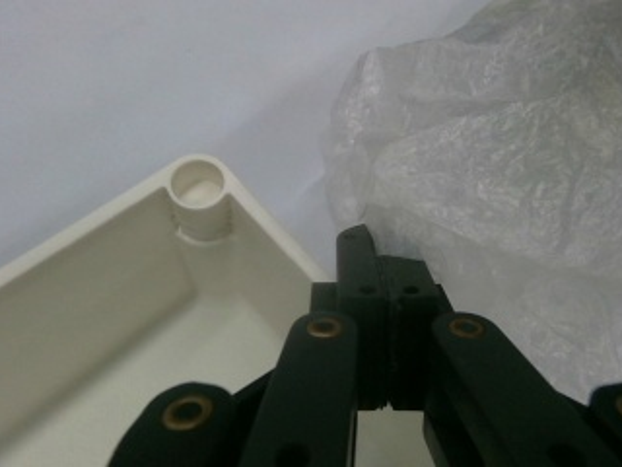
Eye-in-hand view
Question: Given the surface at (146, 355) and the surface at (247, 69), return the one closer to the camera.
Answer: The surface at (146, 355) is nearer.

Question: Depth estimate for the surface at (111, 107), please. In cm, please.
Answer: Roughly 23.0 cm from the viewpoint.

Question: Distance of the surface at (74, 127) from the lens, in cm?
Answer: The camera is 22.2 cm from the surface at (74, 127).

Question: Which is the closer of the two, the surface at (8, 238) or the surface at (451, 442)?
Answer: Closer: the surface at (451, 442)

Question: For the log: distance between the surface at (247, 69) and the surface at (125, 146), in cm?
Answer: Best guess: 8.5 cm.

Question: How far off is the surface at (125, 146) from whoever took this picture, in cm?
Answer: I'd estimate 22.1 cm.

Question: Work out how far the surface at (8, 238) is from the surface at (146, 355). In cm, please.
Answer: I'd say 8.5 cm.

